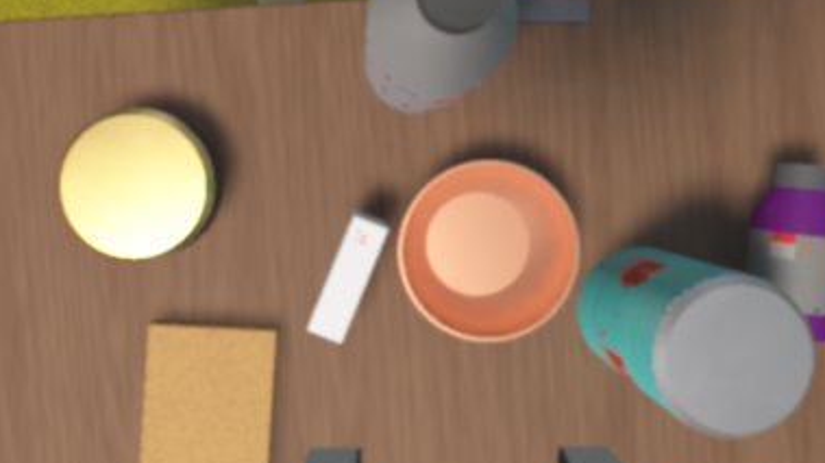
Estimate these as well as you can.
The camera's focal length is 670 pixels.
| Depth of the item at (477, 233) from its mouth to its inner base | 0.034 meters |
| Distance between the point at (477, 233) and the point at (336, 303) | 0.100 meters |
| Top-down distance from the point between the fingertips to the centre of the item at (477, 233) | 0.056 meters |
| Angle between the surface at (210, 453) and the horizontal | 0 degrees |
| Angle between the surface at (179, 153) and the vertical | 89 degrees |
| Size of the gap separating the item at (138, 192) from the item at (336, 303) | 0.074 meters |
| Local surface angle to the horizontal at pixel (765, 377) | 0 degrees |
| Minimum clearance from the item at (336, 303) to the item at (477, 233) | 0.008 meters |
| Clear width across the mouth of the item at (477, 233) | 0.096 meters |
